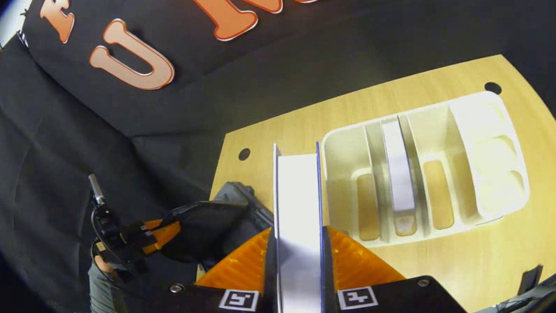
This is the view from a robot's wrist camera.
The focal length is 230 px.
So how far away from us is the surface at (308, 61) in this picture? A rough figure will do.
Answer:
about 57 centimetres
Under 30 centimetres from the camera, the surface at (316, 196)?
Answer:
yep
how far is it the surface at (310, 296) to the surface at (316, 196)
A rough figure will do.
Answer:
about 8 centimetres
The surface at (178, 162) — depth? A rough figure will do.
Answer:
about 106 centimetres
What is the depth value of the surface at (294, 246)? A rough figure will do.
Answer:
about 14 centimetres
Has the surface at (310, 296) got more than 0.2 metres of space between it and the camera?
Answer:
nope
